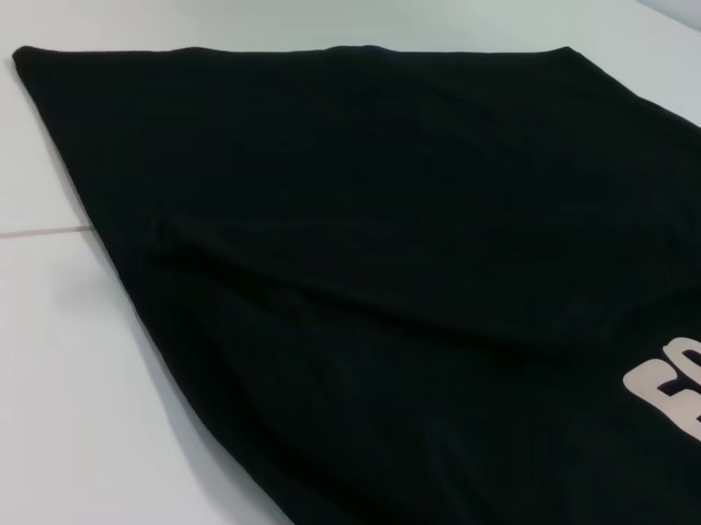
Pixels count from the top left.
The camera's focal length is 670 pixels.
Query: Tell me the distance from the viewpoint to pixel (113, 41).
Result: It's roughly 0.463 meters from the lens.
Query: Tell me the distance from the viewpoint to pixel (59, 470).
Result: It's roughly 0.205 meters from the lens.
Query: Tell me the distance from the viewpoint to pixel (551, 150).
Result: It's roughly 0.473 meters from the lens.
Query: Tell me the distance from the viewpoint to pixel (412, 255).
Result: It's roughly 0.312 meters from the lens.
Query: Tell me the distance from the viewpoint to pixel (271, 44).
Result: It's roughly 0.526 meters from the lens.
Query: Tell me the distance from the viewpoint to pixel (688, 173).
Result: It's roughly 0.485 meters from the lens.
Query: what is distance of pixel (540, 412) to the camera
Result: Roughly 0.259 meters.
